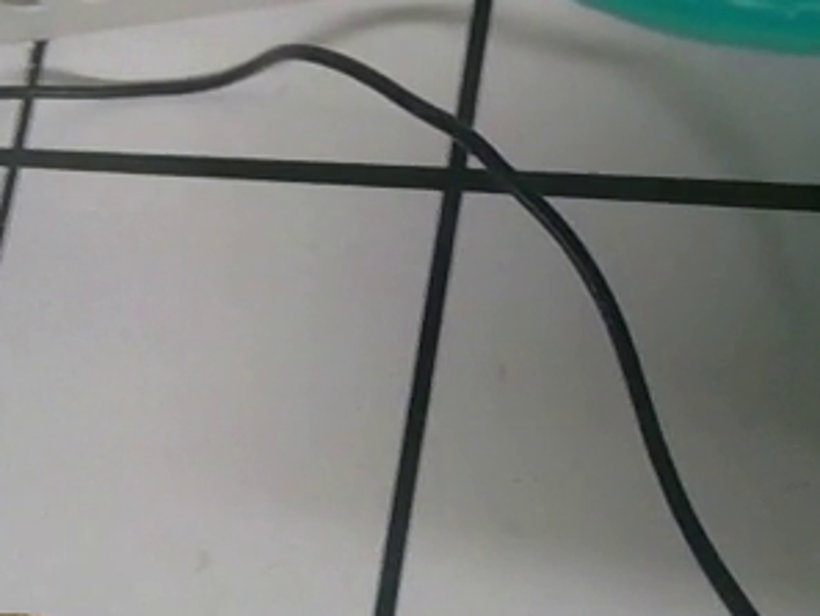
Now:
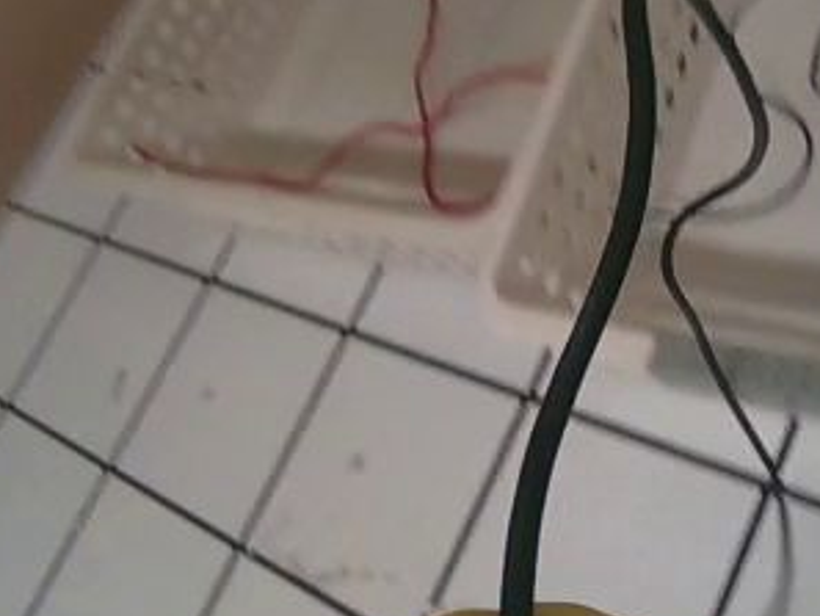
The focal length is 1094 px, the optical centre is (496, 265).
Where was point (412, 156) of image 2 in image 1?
out of view
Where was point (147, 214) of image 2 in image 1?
out of view
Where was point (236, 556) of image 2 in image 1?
out of view
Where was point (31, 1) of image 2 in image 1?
out of view
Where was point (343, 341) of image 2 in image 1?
out of view
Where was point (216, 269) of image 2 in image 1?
out of view
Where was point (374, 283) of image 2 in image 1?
out of view
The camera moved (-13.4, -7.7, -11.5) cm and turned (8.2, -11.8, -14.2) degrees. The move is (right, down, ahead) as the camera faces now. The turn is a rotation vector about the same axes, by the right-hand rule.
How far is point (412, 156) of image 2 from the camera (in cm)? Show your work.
In image 1: out of view, so can't triangulate
Depth by eye ≈ 49.7 cm
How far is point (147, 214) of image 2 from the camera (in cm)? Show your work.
In image 1: out of view, so can't triangulate
Depth by eye ≈ 58.3 cm
